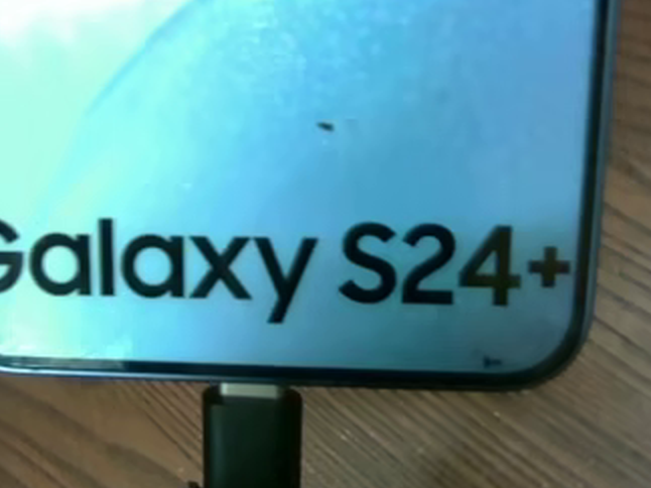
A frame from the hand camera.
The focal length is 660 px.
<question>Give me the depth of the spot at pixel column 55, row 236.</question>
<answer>around 7.1 cm</answer>
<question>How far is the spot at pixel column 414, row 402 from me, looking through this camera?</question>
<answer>around 20.8 cm</answer>
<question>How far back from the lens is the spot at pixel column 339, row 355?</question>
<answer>around 7.3 cm</answer>
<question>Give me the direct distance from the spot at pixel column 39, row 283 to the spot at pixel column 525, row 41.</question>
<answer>around 5.8 cm</answer>
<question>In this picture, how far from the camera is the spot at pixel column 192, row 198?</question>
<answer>around 7.1 cm</answer>
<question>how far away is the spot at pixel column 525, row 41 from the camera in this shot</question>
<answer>around 6.9 cm</answer>
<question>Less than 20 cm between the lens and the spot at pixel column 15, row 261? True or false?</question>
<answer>true</answer>
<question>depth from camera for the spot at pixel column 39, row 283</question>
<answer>around 7.2 cm</answer>
